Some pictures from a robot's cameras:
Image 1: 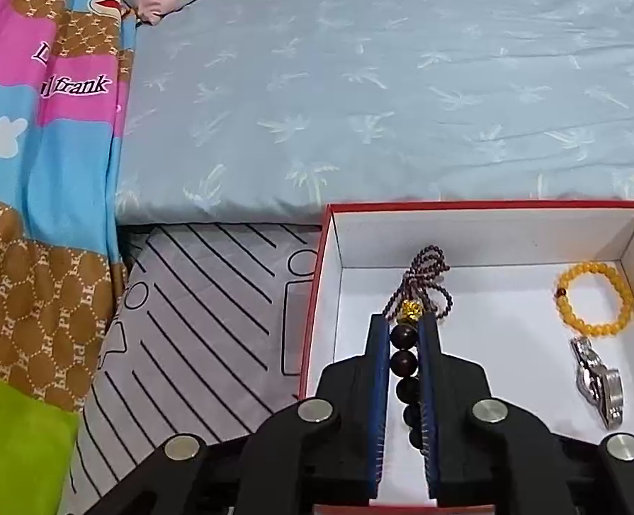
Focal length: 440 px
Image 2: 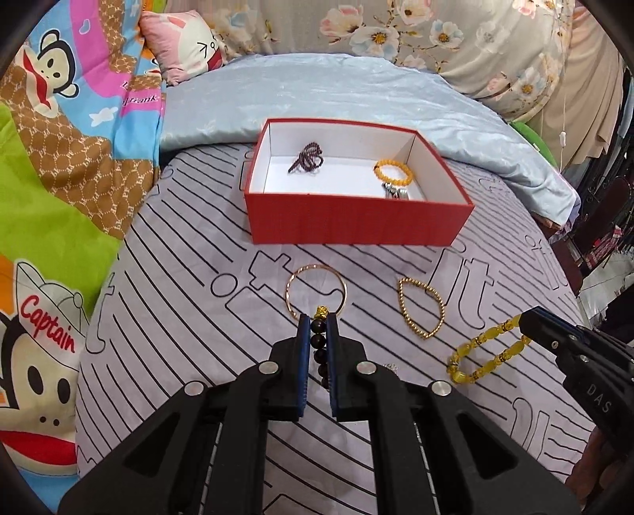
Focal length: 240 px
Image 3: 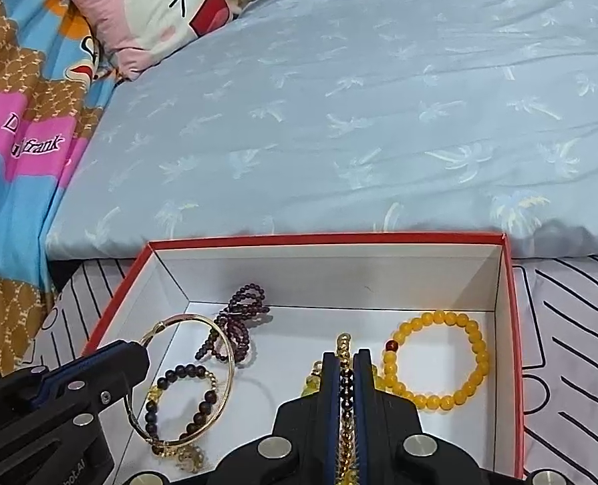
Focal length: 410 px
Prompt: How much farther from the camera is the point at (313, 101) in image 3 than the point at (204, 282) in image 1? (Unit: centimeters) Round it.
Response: 9

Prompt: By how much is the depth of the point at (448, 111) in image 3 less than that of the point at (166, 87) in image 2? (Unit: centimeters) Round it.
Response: 21

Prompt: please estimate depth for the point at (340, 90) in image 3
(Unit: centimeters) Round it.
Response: 42

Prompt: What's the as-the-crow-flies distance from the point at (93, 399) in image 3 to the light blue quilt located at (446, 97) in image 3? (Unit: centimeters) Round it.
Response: 37

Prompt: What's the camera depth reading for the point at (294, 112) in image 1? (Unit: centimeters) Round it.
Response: 40

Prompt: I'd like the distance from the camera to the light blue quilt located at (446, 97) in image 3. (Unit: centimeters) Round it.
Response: 36

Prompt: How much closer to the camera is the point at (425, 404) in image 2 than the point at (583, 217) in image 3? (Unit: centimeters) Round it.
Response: 16

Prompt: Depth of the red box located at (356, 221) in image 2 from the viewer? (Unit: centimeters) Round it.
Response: 22

